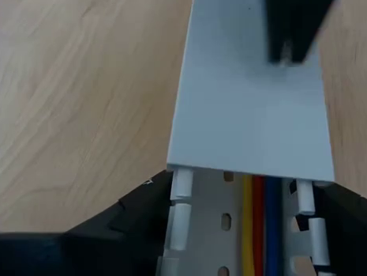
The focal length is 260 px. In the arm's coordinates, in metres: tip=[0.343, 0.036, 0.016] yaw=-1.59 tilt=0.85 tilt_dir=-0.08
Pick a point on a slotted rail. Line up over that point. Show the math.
Slotted rail: at (228, 228)
Spot straight below the gripper: (229, 180)
Error right in the image ≈ 0.001 m
Error up in the image ≈ -0.017 m
Image right, in the arm's axes = (cos(yaw), sin(yaw)) = (cos(-1.59), sin(-1.59)) = (-0.019, -1.000)
Image up, in the arm's axes = (-sin(yaw), cos(yaw)) = (1.000, -0.019)
Move = error right · image right + error up · image up = 0.001 · (-0.019, -1.000) + (-0.017) · (1.000, -0.019) = (-0.017, -0.001) m
New position = tip + move = (0.343, 0.036) + (-0.017, -0.001) = (0.326, 0.035) m
Length of the move = √((-0.017)² + (-0.001)²) = 0.017 m
Lined up to begin with (within 0.02 m)? 0.017 < 0.02, so yes
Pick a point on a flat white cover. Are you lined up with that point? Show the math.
Flat white cover: at (252, 110)
Spot straight below the gripper: (229, 180)
Error right in the image ≈ 0.002 m
Error up in the image ≈ 0.011 m
Image right, in the arm's axes = (cos(yaw), sin(yaw)) = (cos(-1.59), sin(-1.59)) = (-0.019, -1.000)
Image up, in the arm's axes = (-sin(yaw), cos(yaw)) = (1.000, -0.019)
Move = error right · image right + error up · image up = 0.002 · (-0.019, -1.000) + 0.011 · (1.000, -0.019) = (0.011, -0.002) m
New position = tip + move = (0.343, 0.036) + (0.011, -0.002) = (0.354, 0.034) m
Length of the move = √(0.011² + (-0.002)²) = 0.011 m
Lined up (within 0.02 m)? 0.011 < 0.02, so yes
